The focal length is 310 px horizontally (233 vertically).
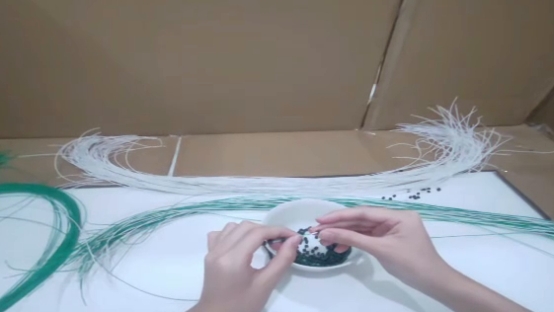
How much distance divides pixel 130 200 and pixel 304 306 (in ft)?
0.941

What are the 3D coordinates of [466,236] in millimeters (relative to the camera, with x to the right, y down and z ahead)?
(228, 129, 362)

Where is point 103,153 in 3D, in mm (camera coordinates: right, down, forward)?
(-275, -3, 499)

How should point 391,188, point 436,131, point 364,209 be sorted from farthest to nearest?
point 436,131
point 391,188
point 364,209

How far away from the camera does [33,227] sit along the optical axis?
0.370 metres

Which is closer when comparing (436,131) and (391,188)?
(391,188)

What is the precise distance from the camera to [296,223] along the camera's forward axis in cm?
32.9

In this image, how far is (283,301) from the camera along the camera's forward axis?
286 mm

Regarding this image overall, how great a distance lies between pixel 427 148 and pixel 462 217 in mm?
187

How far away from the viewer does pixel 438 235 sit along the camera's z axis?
36.4 centimetres

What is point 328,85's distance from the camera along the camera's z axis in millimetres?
1191

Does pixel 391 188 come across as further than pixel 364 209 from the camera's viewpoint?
Yes

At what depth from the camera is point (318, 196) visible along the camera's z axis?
17.02 inches

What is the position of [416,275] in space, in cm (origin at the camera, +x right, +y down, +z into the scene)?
(10.6, 12.1, 22.5)

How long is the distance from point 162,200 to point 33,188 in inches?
7.47

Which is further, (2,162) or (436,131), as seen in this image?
(436,131)

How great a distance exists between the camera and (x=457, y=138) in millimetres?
528

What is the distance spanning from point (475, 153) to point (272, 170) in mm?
815

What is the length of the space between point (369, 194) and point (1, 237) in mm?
472

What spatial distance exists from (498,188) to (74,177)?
2.053ft

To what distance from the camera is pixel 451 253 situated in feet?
1.075

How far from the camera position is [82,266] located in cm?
31.4

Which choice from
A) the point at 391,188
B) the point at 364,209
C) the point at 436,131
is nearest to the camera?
the point at 364,209
